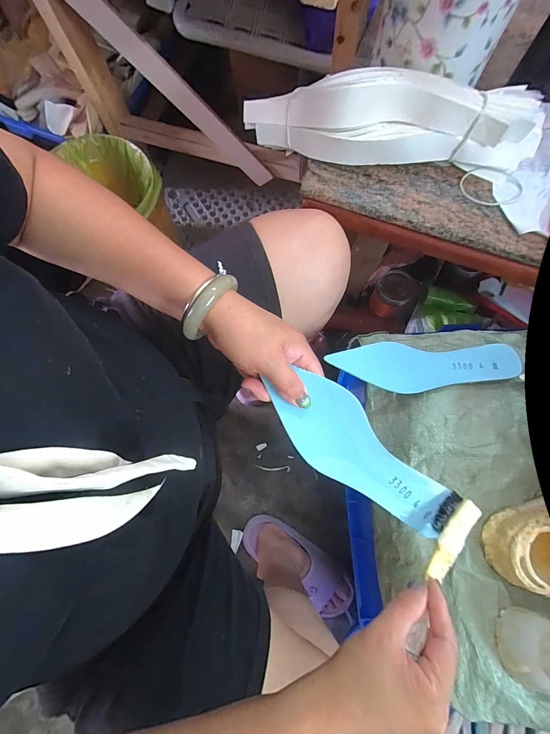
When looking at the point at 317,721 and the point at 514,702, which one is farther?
the point at 514,702

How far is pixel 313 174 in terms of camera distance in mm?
452

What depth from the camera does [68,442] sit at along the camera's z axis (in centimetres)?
16.1

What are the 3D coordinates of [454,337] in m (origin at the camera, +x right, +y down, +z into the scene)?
(0.266, -0.043, 0.478)

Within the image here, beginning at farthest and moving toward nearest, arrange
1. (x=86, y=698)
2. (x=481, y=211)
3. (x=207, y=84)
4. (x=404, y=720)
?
(x=207, y=84)
(x=481, y=211)
(x=86, y=698)
(x=404, y=720)

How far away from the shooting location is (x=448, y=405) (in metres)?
0.438

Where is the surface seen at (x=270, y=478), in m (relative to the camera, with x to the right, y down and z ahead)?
(-0.011, 0.278, 0.803)

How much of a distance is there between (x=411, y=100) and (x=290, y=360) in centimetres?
36.4

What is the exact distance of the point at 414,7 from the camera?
0.369 meters

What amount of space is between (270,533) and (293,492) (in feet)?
0.376

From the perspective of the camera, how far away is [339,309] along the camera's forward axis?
0.820 m

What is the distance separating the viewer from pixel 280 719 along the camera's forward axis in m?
0.228

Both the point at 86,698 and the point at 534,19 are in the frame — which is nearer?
the point at 86,698

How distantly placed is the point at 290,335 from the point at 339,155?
0.305 m

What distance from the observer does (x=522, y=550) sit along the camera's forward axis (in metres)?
0.353

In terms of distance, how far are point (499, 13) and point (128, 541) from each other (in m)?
0.643

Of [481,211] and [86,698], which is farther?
[481,211]

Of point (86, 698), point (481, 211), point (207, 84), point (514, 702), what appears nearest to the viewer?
point (86, 698)

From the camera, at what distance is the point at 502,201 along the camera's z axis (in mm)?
435

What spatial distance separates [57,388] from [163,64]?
0.772m

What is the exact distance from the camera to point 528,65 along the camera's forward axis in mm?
448

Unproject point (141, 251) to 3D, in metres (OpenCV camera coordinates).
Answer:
(-0.117, -0.101, 0.282)

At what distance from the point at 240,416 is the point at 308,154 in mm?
587
